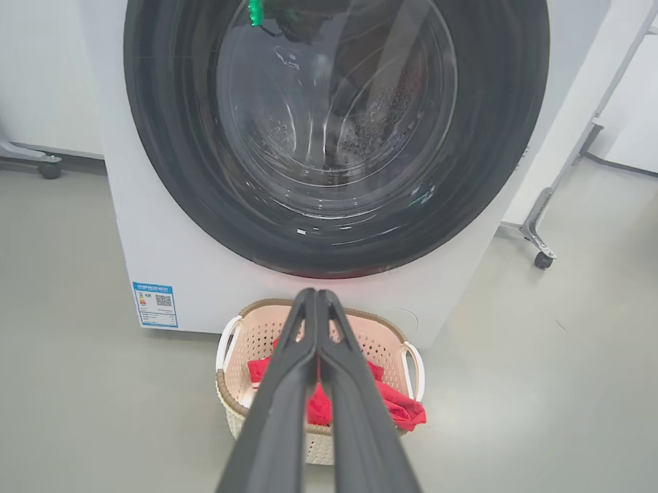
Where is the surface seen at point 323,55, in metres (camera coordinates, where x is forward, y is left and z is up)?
(0.389, 0.006, 0.226)

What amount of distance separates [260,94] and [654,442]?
93.1 centimetres

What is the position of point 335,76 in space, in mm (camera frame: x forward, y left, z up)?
(404, -8, 208)

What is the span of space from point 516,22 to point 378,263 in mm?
310

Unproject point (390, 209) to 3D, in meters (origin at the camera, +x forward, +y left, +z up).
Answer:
(0.458, -0.083, 0.050)

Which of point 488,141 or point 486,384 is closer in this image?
point 488,141

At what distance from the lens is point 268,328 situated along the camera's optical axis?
54.3cm

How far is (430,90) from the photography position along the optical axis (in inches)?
16.08

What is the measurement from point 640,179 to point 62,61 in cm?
378.7

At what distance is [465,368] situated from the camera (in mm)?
700

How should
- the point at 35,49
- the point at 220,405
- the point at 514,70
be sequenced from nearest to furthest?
the point at 514,70 → the point at 220,405 → the point at 35,49

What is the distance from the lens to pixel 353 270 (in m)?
0.483

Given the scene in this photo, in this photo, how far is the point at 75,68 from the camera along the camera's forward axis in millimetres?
825

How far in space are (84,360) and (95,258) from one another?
28.5 centimetres

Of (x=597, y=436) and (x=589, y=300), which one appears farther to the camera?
(x=589, y=300)

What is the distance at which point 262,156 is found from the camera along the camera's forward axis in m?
0.446

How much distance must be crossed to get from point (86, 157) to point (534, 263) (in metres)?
1.495

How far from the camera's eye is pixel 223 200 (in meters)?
0.430

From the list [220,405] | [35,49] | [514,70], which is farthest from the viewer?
[35,49]

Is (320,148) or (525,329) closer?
(320,148)

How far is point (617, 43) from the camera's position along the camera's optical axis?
0.865 meters

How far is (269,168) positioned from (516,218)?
1.058 m

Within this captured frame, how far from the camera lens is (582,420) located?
0.651 meters
